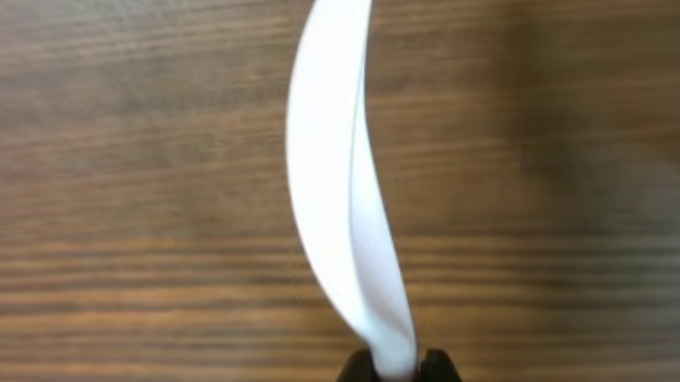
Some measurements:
The z-distance from the camera to the spot at 608,128 is 134mm.
Along the camera's viewing axis, the spot at 220,323 is 173mm out.
Weighing the spot at 231,370 against the spot at 282,53 for camera distance, the nearer is the spot at 282,53.
For the spot at 103,49 versus the spot at 125,218, the deeper object is the spot at 125,218.
